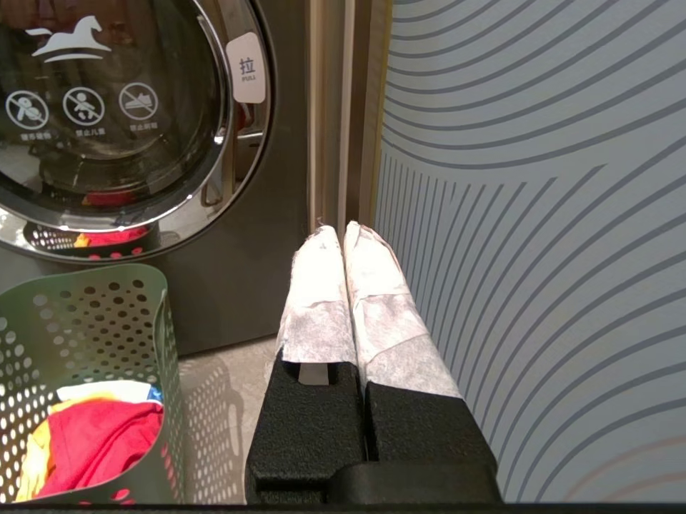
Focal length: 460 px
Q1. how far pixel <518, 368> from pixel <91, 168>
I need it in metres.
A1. 0.645 m

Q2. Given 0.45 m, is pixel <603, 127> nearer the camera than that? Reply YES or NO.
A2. YES

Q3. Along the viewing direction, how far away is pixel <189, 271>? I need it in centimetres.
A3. 81.8 cm

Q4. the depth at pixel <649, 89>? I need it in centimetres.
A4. 18.2 cm

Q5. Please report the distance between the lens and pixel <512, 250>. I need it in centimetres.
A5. 26.3 cm

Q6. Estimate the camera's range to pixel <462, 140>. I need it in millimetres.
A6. 279 mm

